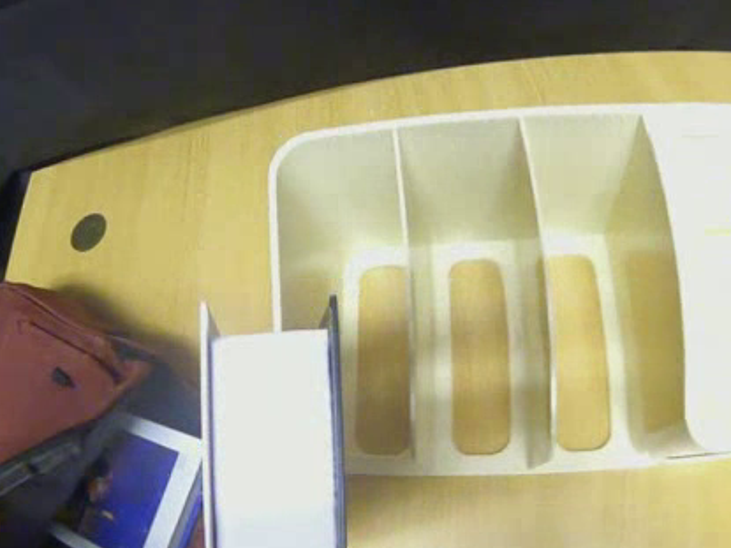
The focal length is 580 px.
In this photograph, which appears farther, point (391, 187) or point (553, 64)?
point (553, 64)

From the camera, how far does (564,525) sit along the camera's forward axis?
40.4cm

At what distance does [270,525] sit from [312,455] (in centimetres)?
2.2

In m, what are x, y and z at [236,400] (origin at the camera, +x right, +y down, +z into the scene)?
(-0.031, 0.035, 0.130)

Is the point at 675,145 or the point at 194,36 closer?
the point at 675,145

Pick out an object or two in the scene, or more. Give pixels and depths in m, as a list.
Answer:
- schoolbag [16, 385]: 0.471 m
- blue-covered book [134, 501]: 0.453 m

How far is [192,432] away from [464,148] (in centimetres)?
35.8

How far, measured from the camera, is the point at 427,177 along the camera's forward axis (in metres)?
0.42

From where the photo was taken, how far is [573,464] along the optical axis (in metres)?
0.42

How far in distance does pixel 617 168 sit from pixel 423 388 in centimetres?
26.2

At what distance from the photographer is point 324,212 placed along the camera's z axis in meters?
0.46

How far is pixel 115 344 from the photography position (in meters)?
0.47

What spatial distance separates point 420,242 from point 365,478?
24.4 centimetres

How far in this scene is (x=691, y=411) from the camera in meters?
0.29

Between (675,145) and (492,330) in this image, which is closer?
(675,145)

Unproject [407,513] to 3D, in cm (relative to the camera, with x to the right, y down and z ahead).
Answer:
(4.3, 22.7, 43.5)

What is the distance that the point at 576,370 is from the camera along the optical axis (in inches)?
17.90

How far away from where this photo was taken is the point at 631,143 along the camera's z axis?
36.5cm
